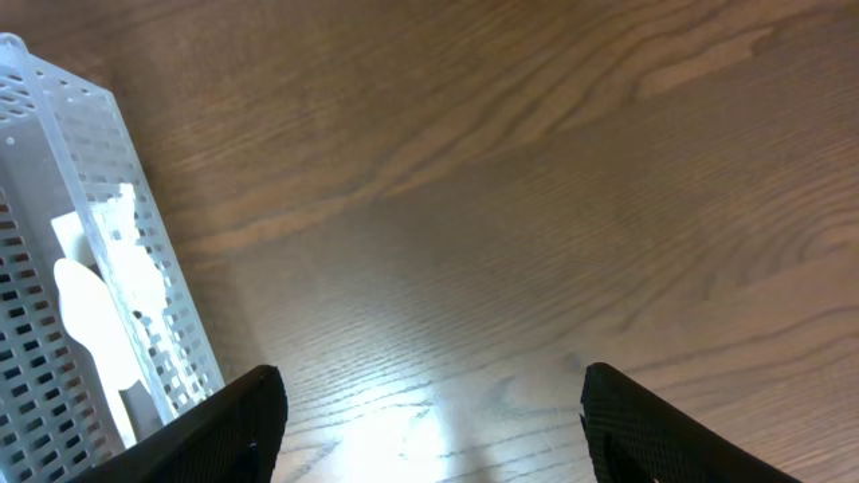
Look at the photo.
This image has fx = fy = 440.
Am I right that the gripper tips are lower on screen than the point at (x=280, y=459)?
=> No.
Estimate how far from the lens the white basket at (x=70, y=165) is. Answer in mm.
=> 265 millimetres.
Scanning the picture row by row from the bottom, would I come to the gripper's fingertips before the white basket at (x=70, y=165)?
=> Yes.
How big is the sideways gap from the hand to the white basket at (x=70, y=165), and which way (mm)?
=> Left 219 millimetres.
